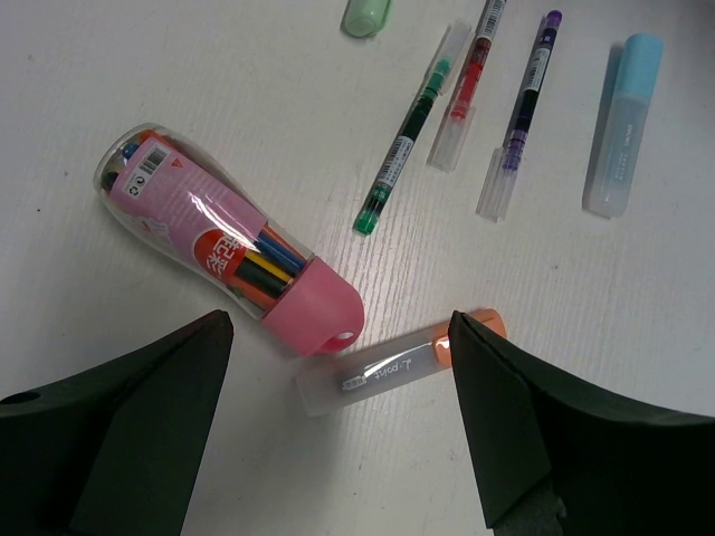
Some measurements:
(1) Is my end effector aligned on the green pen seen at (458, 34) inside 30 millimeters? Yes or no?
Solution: No
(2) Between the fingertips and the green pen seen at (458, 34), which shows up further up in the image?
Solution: The green pen seen at (458, 34)
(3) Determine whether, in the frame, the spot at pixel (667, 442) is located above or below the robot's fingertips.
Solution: Below
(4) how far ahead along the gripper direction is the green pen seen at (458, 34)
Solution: ~192 millimeters
